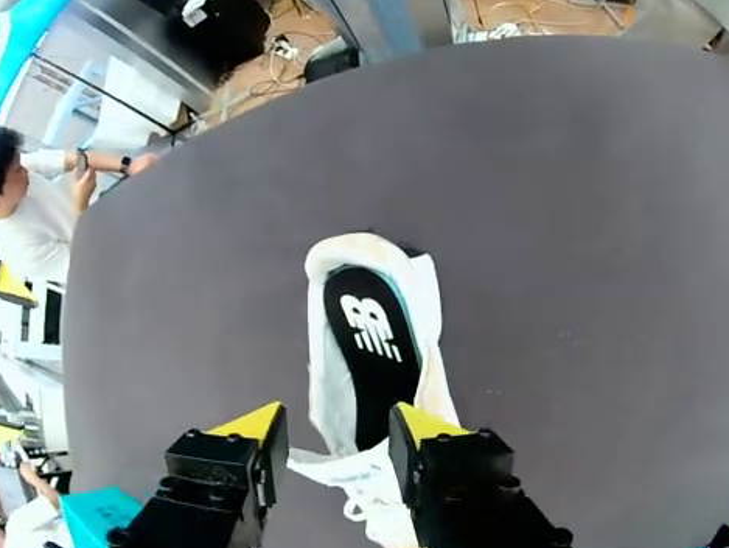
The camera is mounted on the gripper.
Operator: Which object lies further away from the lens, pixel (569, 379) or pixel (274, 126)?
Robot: pixel (274, 126)
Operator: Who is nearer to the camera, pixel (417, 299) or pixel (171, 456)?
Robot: pixel (171, 456)
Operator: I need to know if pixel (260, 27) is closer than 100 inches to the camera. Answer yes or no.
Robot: yes
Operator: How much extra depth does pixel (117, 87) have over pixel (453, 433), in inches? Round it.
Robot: about 47 inches
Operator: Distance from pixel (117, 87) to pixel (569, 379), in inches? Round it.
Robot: about 88 inches
